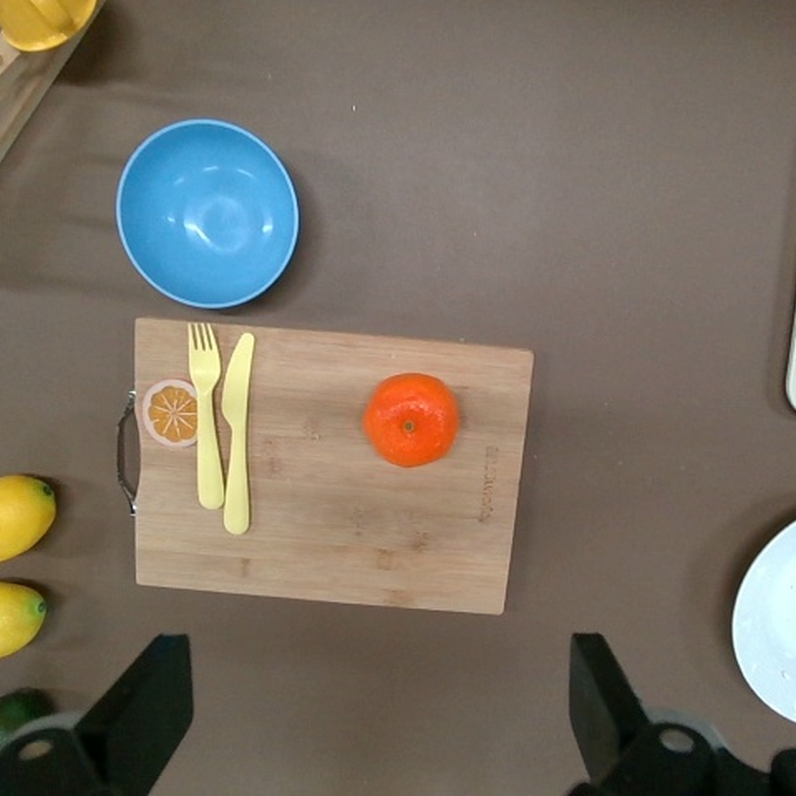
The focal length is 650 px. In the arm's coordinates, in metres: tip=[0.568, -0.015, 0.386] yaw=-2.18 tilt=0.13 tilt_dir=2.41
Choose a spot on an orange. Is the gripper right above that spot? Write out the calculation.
Orange: at (412, 410)
Going straight down, the gripper lands at: (416, 393)
Error right in the picture ~ -0.003 m
Error up in the picture ~ -0.011 m
Picture right, in the arm's axes = (cos(yaw), sin(yaw)) = (cos(-2.18), sin(-2.18)) = (-0.572, -0.820)
Picture up, in the arm's axes = (-sin(yaw), cos(yaw)) = (0.820, -0.572)
Move = error right * picture right + error up * picture up = -0.003 * (-0.572, -0.820) + (-0.011) * (0.820, -0.572) = (-0.007, 0.009) m
Target = tip + move = (0.568, -0.015) + (-0.007, 0.009) = (0.561, -0.006) m
Length of the move = sqrt((-0.007)**2 + 0.009**2) = 0.011 m
Lined up (within 0.02 m)? 0.011 < 0.02, so yes
